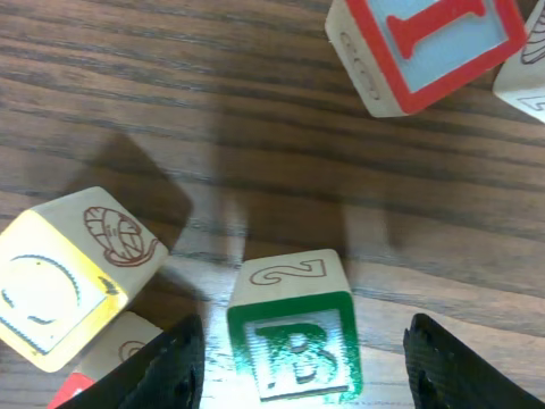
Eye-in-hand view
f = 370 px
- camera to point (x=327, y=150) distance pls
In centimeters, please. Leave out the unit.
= 10.7
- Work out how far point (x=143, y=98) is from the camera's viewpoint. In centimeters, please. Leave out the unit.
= 10.6
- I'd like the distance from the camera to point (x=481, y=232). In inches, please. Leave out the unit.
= 4.4
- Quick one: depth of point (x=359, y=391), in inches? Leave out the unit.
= 3.5
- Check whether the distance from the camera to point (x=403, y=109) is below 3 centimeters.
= nope
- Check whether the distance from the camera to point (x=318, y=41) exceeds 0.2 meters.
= nope
